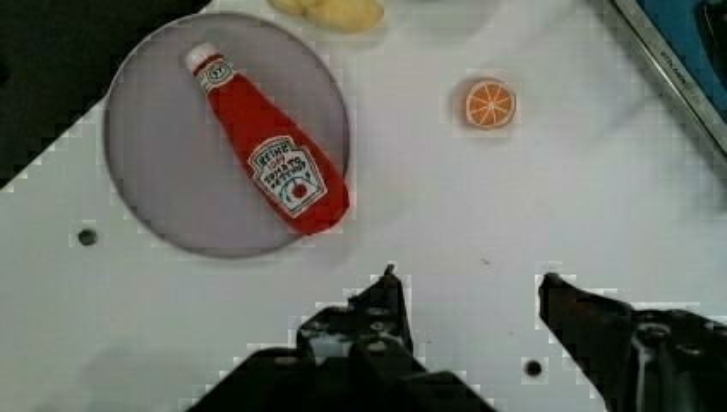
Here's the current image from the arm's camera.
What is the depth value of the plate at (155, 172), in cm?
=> 52.7 cm.
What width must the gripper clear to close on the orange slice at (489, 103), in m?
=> 0.053 m.
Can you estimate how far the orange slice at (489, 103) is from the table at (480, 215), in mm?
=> 116 mm.
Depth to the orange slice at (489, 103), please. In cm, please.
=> 54.5 cm.
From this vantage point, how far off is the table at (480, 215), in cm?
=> 55.2 cm.
